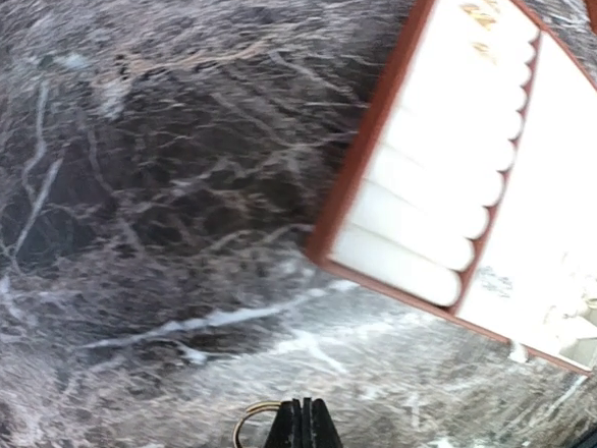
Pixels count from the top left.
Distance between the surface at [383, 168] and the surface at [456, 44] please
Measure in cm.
Roughly 6.4 centimeters in a straight line.
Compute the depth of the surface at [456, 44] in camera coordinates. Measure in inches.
Estimated at 4.6 inches.
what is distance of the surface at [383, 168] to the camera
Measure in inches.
Its depth is about 4.6 inches.
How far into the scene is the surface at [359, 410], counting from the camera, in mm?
148 millimeters or so.
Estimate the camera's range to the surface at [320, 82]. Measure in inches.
About 5.1 inches.
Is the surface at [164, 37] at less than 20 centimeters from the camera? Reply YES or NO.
YES
